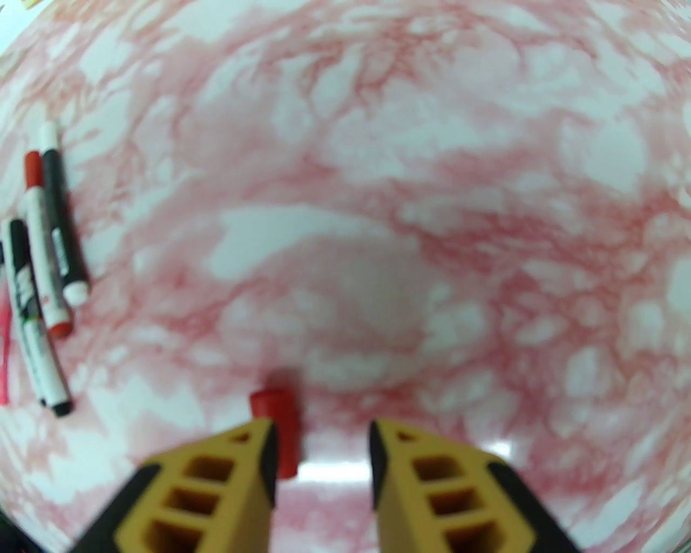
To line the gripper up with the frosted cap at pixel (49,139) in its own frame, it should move 20 cm to the left and 8 cm up.
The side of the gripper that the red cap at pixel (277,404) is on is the left.
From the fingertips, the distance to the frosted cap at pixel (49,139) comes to 26 cm.
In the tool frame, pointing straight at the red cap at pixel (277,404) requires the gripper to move down.
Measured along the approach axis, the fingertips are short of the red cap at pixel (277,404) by 3 cm.
